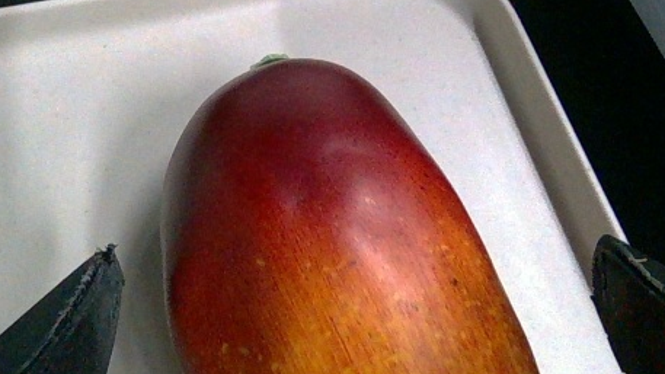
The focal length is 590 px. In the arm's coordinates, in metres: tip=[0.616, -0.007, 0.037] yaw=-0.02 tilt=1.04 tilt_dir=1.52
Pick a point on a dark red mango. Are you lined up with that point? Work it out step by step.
Dark red mango: at (347, 272)
Going straight down, the gripper lands at: (354, 257)
Offset right in the picture ~ -0.002 m
Offset up in the picture ~ -0.005 m
Picture right, in the arm's axes = (cos(yaw), sin(yaw)) = (cos(-0.02), sin(-0.02)) = (1.000, -0.020)
Picture up, in the arm's axes = (-sin(yaw), cos(yaw)) = (0.020, 1.000)
Move = offset right * picture right + offset up * picture up = -0.002 * (1.000, -0.020) + (-0.005) * (0.020, 1.000) = (-0.002, -0.005) m
New position = tip + move = (0.616, -0.007) + (-0.002, -0.005) = (0.614, -0.012) m
Length of the move = sqrt((-0.002)**2 + (-0.005)**2) = 0.005 m
Lined up (within 0.02 m)? 0.005 < 0.02, so yes
